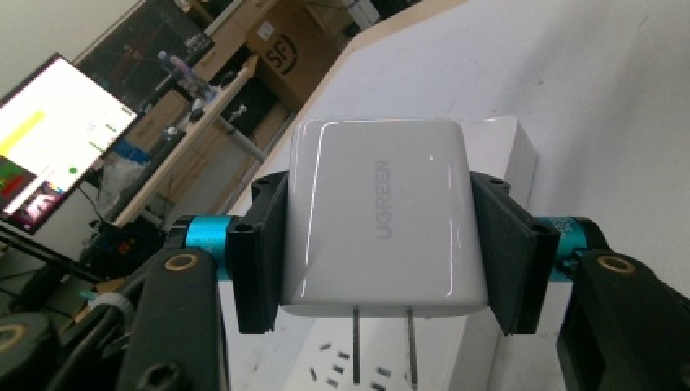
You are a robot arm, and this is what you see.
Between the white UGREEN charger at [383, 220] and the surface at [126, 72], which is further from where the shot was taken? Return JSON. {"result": "surface at [126, 72]"}
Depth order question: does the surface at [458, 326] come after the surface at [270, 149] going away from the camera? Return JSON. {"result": false}
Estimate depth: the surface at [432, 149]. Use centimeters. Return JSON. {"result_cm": 8.5}
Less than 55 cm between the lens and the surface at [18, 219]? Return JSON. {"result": false}
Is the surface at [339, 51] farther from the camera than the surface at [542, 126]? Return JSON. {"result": true}
